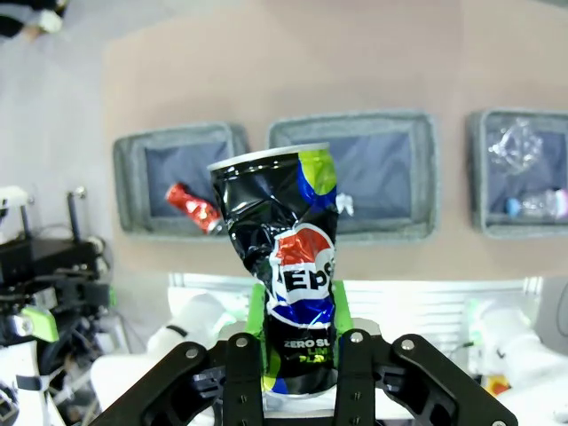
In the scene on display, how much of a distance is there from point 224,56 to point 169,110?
172 mm

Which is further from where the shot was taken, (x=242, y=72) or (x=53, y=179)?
(x=53, y=179)

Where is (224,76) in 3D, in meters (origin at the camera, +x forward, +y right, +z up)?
(0.621, -0.117, 0.298)

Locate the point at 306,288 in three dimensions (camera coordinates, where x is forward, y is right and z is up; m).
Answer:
(0.116, 0.009, -0.024)

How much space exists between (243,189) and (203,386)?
0.226 ft

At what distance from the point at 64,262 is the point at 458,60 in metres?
1.956

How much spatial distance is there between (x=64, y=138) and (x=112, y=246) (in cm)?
84.2

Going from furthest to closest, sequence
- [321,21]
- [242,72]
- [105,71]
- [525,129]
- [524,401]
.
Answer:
[105,71]
[242,72]
[321,21]
[525,129]
[524,401]

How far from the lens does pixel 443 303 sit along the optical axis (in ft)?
2.438

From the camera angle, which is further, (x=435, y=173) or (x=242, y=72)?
(x=242, y=72)

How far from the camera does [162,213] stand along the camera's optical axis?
71.1 centimetres

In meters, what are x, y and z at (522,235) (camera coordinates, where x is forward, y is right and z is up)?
(0.467, 0.426, -0.025)

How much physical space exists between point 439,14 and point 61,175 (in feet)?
7.682

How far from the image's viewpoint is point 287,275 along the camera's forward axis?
115 millimetres

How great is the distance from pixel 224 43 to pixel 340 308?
648 mm

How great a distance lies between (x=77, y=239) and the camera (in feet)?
6.034

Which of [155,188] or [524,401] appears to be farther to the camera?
[155,188]

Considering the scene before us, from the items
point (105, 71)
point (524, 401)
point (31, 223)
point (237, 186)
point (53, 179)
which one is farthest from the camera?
point (31, 223)

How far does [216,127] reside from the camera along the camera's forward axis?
584 millimetres

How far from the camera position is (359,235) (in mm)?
559

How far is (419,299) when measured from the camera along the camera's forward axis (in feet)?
2.481

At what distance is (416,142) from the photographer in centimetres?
54.9

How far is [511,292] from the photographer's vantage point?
68.5 centimetres
